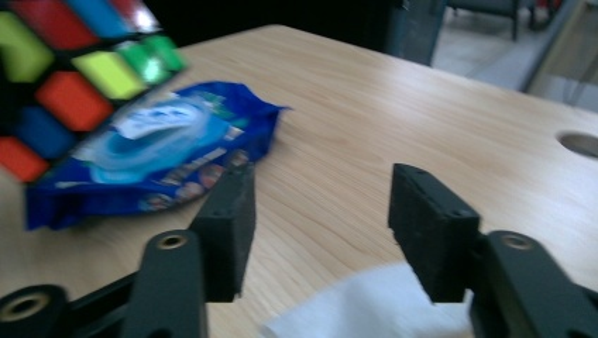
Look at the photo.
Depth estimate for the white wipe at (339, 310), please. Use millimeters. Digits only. 175
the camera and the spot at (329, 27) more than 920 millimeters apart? yes
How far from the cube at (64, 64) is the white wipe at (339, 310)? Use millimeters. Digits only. 183
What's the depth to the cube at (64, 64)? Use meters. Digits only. 0.132
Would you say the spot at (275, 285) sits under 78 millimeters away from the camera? no
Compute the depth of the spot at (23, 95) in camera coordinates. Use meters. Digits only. 0.134
